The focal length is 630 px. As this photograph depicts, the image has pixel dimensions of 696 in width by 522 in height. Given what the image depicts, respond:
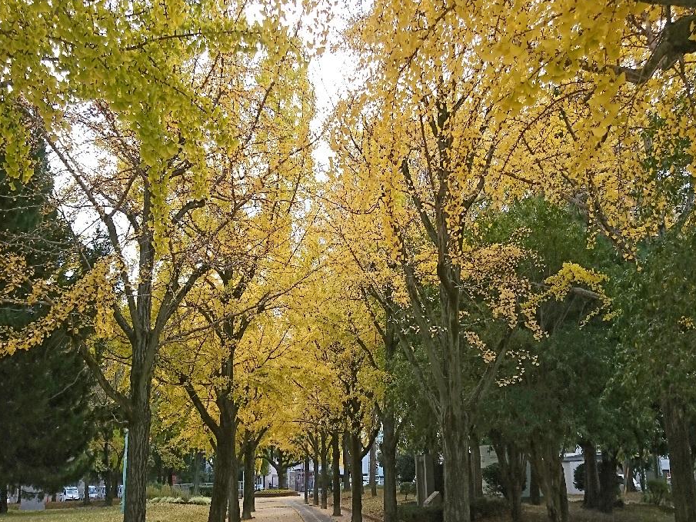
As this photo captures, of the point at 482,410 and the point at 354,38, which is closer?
the point at 354,38

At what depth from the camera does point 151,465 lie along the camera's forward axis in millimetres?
47652

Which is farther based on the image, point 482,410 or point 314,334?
point 314,334

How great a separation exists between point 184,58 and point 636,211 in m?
7.11

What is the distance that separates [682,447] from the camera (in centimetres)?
1232

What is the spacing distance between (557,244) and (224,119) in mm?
9364

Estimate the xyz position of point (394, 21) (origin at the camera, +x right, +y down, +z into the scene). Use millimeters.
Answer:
(387, -2024, 5459)

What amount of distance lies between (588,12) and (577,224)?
9885mm

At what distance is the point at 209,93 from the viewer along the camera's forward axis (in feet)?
28.3

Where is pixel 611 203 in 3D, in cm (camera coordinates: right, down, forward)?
(381, -83, 936)

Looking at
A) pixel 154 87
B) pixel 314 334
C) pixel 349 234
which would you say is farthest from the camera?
pixel 314 334

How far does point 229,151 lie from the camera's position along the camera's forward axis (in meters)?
5.82

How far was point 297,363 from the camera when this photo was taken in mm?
16493

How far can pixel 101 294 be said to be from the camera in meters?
8.41

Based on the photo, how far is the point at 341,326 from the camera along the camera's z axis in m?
18.3

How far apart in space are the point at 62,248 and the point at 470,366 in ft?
29.2

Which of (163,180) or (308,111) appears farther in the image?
(308,111)

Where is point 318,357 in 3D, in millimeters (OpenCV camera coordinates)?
(-977, 3143, 20244)

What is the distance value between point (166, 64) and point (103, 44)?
76cm

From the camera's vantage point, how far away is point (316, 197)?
1090 centimetres

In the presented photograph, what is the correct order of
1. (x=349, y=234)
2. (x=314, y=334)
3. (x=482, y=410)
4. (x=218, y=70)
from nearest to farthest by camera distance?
(x=218, y=70)
(x=349, y=234)
(x=482, y=410)
(x=314, y=334)

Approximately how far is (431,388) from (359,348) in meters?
8.01

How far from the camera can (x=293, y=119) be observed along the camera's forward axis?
9.53 meters
